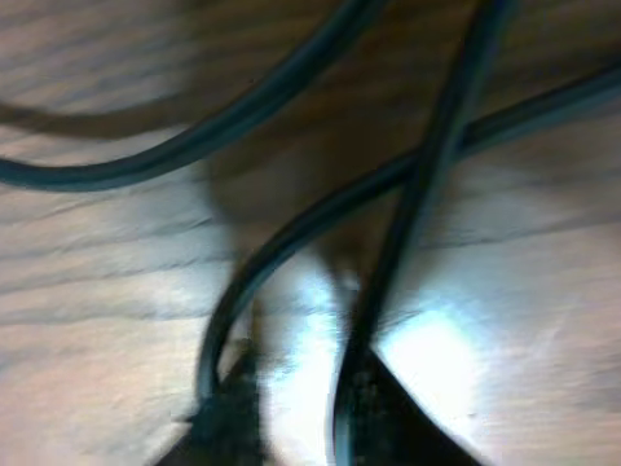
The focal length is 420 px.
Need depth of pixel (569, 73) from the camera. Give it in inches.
About 2.6 inches
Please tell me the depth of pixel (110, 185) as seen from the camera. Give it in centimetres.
About 7.9 centimetres
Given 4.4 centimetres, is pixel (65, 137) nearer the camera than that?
No
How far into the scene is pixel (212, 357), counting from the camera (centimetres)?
About 10.3 centimetres
